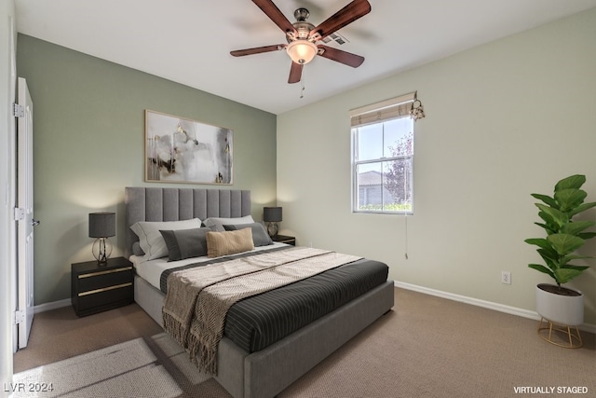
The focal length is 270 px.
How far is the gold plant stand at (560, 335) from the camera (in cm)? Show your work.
Edge pixels: (537, 328), (582, 341)
Real size ~ 40.6 cm
Apparent size = sqrt((582 - 537)**2 + (341 - 328)**2) = 47 px
Distance = focal length * real size / apparent size = 270 * 40.6 / 47 = 233.2 cm
